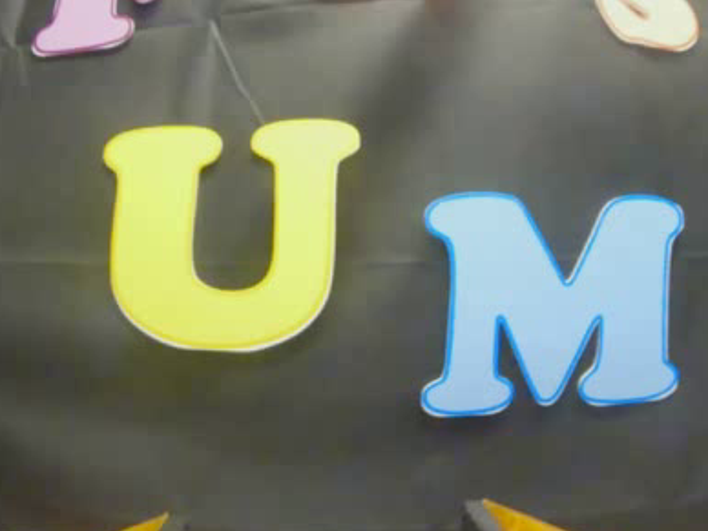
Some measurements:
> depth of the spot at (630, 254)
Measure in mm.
706 millimeters
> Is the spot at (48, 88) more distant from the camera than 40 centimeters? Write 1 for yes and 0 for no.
1
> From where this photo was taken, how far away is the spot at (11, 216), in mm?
712 millimeters
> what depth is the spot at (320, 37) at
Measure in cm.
74.4 centimeters
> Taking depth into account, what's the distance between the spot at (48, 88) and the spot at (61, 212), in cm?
22.5 centimeters
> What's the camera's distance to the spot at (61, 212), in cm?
71.3 centimeters
